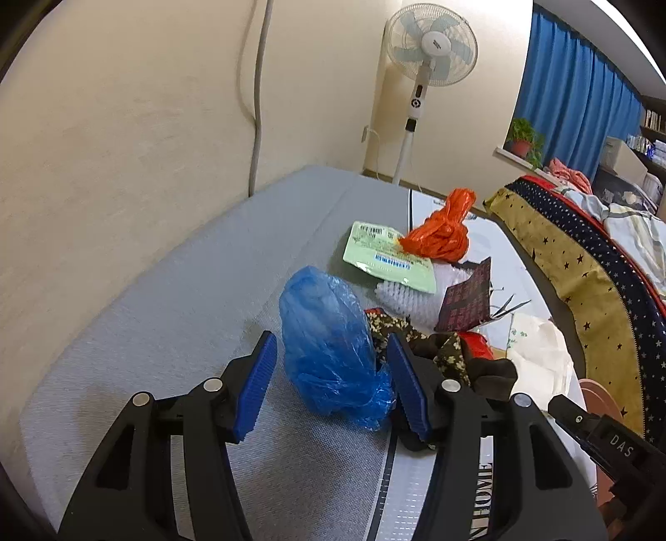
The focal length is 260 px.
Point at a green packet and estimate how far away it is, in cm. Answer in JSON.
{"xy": [387, 256], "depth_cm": 25.5}
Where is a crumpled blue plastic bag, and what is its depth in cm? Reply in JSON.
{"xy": [333, 349], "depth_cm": 12.5}
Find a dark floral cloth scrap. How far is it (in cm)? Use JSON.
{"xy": [420, 340], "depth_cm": 15.6}
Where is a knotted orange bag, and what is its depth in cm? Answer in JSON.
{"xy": [441, 231], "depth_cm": 28.0}
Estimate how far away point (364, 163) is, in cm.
144.4
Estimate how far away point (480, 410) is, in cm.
6.0
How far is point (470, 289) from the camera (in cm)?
19.4
